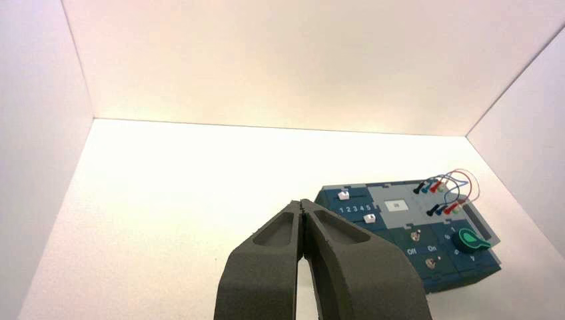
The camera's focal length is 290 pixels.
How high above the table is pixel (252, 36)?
Approx. 24.4 centimeters.

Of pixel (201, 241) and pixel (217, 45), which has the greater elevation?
Pixel (217, 45).

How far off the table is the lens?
Approx. 52.1 centimeters.

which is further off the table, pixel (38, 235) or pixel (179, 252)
Pixel (38, 235).

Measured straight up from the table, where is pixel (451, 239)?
Approx. 8.6 centimeters.

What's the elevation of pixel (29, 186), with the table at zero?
Approx. 10.7 centimeters.

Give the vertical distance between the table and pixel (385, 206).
Approx. 8.6 centimeters.

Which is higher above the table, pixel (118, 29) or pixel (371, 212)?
Pixel (118, 29).

